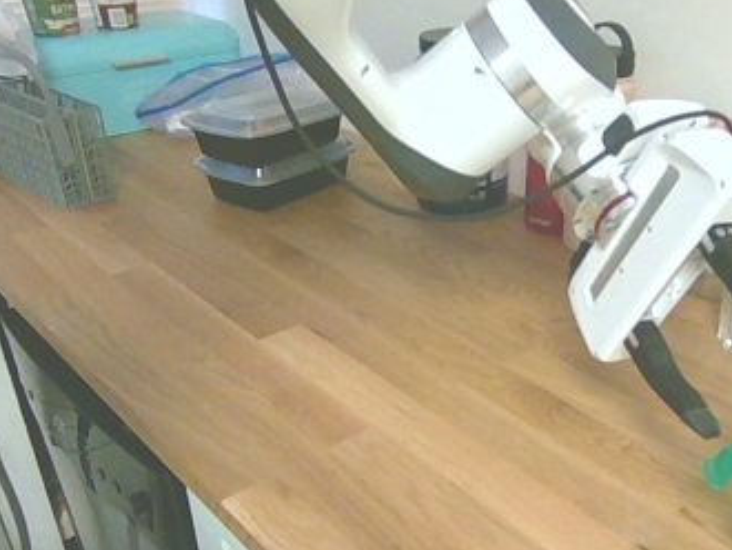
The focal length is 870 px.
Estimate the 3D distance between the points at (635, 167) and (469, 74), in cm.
13.1
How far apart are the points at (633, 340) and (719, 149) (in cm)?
15.9
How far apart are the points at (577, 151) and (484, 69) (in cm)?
9.6
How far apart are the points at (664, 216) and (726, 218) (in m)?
0.044
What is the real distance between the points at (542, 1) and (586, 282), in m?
0.215
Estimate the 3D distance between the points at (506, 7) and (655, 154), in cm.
14.0
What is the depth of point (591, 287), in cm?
68.3
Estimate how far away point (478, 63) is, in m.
0.589
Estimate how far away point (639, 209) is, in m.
0.620
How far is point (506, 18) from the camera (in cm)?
58.1
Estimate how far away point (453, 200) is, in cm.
64.9
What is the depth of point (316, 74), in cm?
52.8
